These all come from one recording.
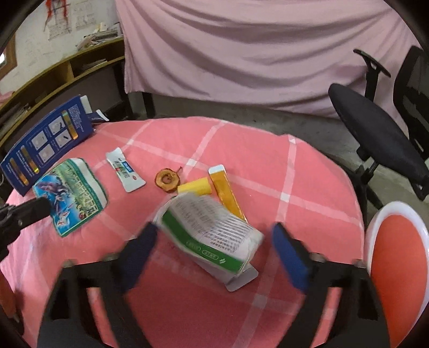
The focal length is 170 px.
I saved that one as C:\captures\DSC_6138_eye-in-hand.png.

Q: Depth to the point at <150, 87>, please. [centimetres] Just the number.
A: 91.4
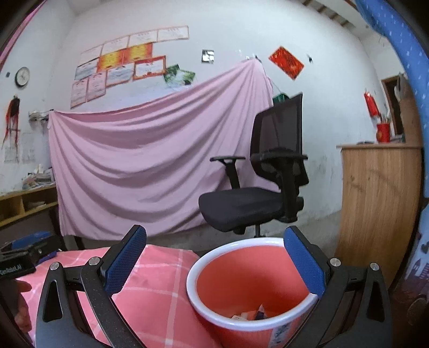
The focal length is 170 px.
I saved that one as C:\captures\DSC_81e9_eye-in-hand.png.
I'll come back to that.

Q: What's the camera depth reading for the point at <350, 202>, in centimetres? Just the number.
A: 51.3
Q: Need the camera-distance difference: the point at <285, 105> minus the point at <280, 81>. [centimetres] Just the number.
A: -45.5
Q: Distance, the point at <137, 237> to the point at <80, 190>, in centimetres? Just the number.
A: 129.0
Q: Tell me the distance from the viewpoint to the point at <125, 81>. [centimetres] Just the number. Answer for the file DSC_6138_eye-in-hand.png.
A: 82.5
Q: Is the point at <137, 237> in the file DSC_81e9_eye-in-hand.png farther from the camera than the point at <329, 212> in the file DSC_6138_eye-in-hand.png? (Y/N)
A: N
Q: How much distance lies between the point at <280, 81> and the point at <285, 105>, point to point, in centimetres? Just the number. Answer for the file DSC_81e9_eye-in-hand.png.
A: 70.8
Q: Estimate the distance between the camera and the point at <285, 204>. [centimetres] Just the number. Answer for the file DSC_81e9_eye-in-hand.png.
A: 55.4
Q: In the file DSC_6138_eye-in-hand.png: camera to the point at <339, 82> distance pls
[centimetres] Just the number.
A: 52.4
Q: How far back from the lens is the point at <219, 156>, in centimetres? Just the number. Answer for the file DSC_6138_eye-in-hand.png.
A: 18.6
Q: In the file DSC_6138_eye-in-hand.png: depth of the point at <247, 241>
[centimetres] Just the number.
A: 10.4
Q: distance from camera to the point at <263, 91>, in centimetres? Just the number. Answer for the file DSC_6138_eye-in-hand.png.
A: 74.7
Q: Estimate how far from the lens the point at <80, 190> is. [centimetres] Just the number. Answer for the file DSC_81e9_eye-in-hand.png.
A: 95.7
